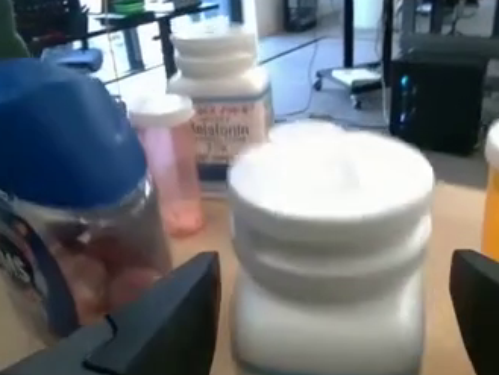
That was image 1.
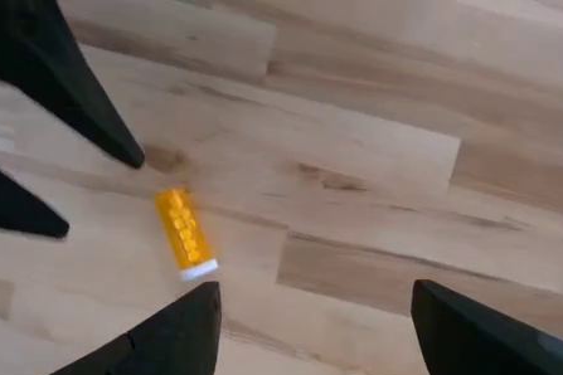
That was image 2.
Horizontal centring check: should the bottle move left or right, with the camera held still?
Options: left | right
right
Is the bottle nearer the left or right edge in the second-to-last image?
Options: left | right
right
